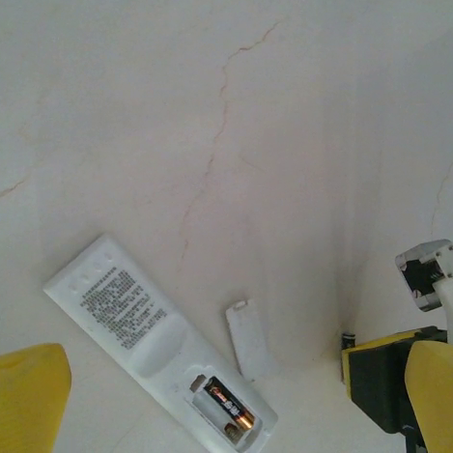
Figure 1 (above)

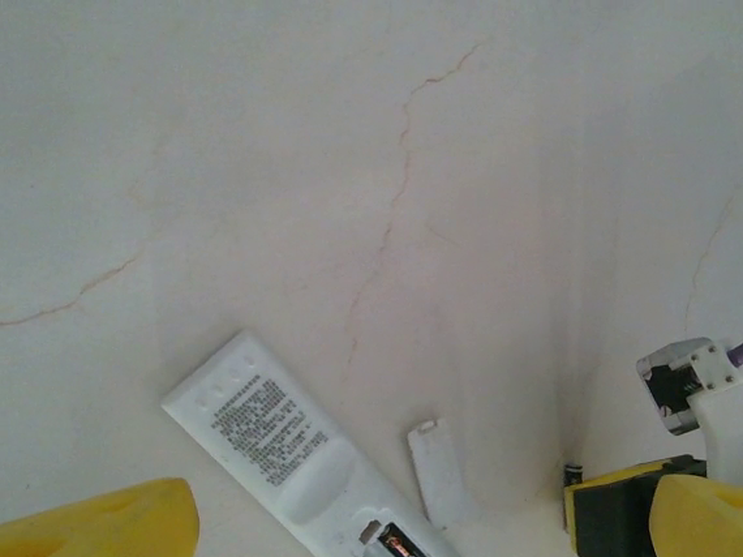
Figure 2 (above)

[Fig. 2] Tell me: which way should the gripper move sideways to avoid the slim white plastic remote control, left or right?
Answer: right
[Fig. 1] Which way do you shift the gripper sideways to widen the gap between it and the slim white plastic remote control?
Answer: right
